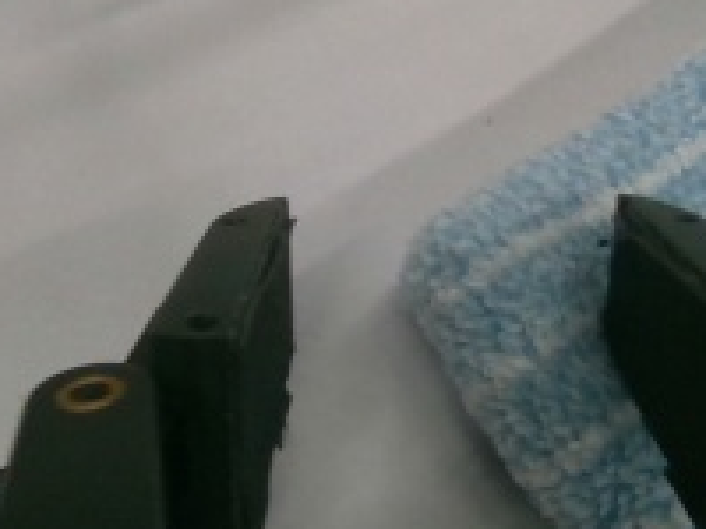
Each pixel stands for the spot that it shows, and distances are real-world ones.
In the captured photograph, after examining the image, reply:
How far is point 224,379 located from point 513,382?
41 mm

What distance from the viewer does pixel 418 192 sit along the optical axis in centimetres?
13.7

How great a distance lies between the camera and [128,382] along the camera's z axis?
69 millimetres

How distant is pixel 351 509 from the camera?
0.118 meters

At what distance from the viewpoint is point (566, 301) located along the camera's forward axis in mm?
100

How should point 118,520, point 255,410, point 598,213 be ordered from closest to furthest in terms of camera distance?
point 118,520
point 255,410
point 598,213

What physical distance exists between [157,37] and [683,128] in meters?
0.092

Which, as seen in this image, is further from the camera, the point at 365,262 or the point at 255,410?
the point at 365,262

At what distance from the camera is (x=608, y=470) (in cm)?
9.4

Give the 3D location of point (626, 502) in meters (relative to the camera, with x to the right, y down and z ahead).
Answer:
(0.033, 0.028, 0.093)

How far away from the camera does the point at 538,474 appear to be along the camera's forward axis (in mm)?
95

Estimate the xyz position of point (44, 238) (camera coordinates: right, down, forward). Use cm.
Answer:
(-5.0, -0.4, 12.4)

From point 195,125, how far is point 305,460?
60mm

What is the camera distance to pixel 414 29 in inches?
5.87

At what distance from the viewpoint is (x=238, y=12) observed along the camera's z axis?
0.144 m

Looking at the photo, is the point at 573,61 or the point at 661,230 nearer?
the point at 661,230

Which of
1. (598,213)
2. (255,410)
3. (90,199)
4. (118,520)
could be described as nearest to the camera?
(118,520)

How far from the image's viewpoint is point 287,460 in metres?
0.119

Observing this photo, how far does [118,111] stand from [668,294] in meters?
0.096

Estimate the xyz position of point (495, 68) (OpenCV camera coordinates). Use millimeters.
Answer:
(28, -39, 149)

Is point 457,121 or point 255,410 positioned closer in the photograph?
point 255,410

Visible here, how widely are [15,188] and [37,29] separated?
32 millimetres
